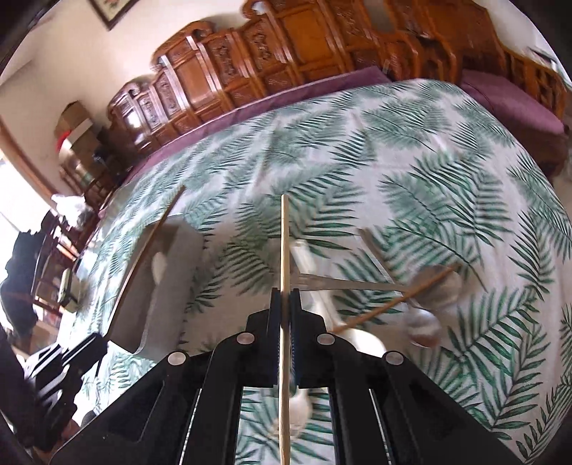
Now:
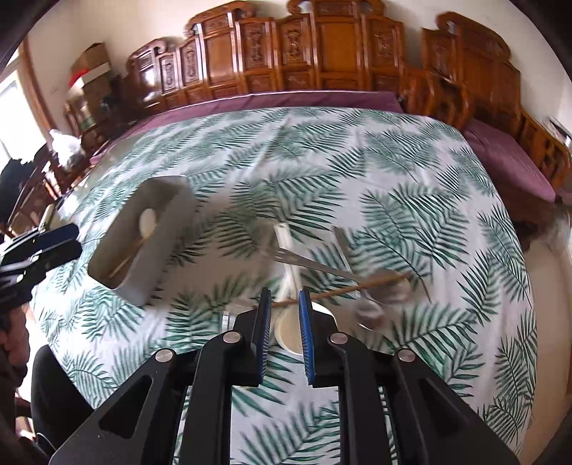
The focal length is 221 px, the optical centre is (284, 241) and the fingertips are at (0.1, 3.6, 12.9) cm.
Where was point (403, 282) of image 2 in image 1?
[451, 276]
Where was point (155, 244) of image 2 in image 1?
[168, 290]
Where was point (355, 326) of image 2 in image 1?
[408, 346]
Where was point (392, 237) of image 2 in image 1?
[427, 224]
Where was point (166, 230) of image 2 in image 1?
[176, 274]
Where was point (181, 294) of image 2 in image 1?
[205, 343]
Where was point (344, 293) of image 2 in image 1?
[388, 308]
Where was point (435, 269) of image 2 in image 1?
[482, 250]
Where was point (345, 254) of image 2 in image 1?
[379, 260]
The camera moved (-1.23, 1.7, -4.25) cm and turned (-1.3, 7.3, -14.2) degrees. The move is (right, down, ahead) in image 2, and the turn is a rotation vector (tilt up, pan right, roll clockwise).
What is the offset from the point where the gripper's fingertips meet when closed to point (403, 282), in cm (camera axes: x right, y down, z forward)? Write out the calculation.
Match in image 1: (451, 276)
Lens distortion: too large to triangulate
Depth by eye: about 21.4 cm
Right of the camera: about 13.0 cm
Down from the camera: about 4.5 cm
Offset = (right, down, depth) - fingertips = (13.0, 4.5, 21.4) - (0.1, 3.6, 12.9) = (12.9, 0.9, 8.5) cm
If I closed now, would that point be between the fingertips? no
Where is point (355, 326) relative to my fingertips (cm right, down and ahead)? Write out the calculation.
Match in image 1: (408, 346)
Lens distortion: too large to triangulate
Depth by eye: about 20.4 cm
Right of the camera: about 7.2 cm
Down from the camera: about 8.6 cm
Offset = (right, down, depth) - fingertips = (7.2, 8.6, 20.4) - (0.1, 3.6, 12.9) = (7.1, 5.0, 7.5) cm
If I closed now, would that point be between the fingertips? no
